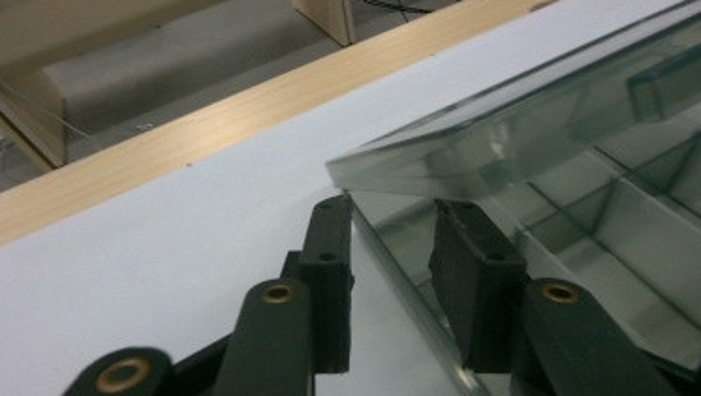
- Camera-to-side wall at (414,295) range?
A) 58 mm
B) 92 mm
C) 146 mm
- C
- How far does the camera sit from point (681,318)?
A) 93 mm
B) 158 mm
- B
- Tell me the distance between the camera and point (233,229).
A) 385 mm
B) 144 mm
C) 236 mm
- C
